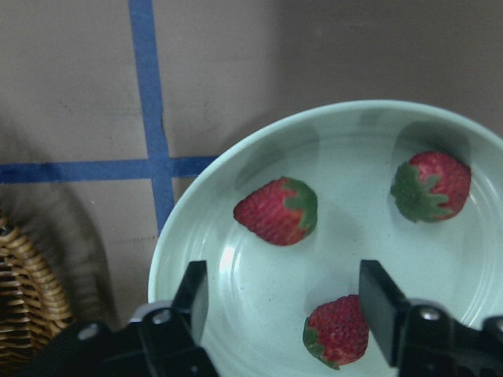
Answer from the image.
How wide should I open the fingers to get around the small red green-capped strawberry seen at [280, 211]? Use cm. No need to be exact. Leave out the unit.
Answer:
3
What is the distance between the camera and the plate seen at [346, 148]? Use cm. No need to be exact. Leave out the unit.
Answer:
17
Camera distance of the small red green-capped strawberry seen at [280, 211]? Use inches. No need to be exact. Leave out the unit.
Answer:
6
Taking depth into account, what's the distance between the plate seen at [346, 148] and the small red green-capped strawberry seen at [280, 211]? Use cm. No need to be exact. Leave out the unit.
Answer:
4
